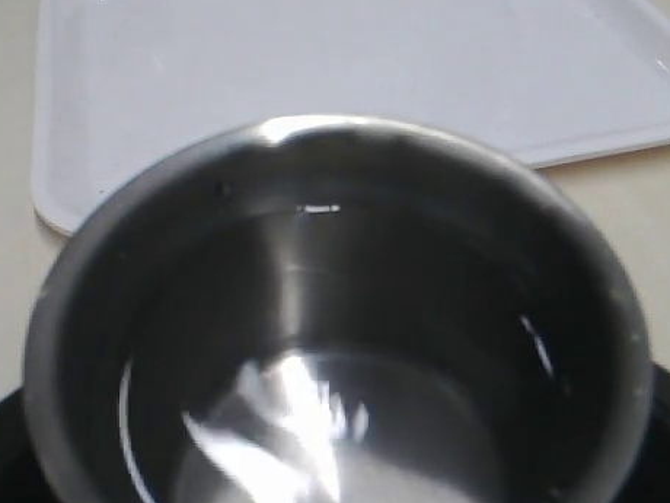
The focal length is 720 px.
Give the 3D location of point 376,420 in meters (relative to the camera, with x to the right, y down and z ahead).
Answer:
(0.007, 0.027, 0.116)

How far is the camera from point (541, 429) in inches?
4.09

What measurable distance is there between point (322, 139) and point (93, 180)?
171 millimetres

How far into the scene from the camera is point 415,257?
116 millimetres

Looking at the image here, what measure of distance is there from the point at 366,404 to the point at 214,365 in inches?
0.99

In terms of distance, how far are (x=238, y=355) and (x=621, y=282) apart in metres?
0.060

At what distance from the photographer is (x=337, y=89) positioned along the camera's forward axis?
0.967 feet

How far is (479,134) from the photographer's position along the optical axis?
0.912 ft

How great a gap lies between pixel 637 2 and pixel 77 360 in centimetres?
31.5

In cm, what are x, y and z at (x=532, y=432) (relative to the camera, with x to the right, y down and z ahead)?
(2.8, 2.6, 10.6)

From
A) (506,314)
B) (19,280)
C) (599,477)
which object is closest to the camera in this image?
(599,477)

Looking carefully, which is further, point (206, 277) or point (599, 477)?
point (206, 277)

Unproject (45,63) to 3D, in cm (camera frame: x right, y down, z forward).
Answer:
(-11.7, -7.6, 28.5)

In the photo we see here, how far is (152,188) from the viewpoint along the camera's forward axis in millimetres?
99

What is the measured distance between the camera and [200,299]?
0.113m

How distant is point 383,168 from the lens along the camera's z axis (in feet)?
0.358

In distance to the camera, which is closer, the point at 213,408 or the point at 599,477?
the point at 599,477

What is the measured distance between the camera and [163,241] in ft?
0.341

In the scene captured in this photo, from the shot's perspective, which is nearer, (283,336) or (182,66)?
(283,336)

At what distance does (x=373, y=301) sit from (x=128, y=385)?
4.1cm

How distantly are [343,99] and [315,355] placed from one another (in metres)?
0.185

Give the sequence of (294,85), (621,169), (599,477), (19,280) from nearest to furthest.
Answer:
(599,477) < (19,280) < (621,169) < (294,85)

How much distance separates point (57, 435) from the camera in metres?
0.078
